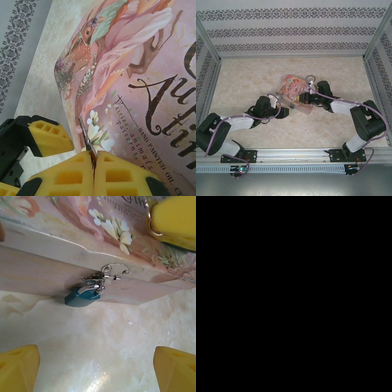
Which of the two, the key at (85, 135) or point (174, 70), is further from the camera?
The key at (85, 135).

Tell me how far into the scene point (125, 30) sits, measured from the camera. Measure in mm.
About 113 mm.

From this vantage point, how far off is point (110, 13)? Measure in mm.
About 131 mm.

Of point (37, 165) and point (102, 74), which one is farther from the camera?
Point (37, 165).

Based on this photo, what's the distance between point (64, 44) and the key at (85, 135)? Measure in mm.
About 336 mm.

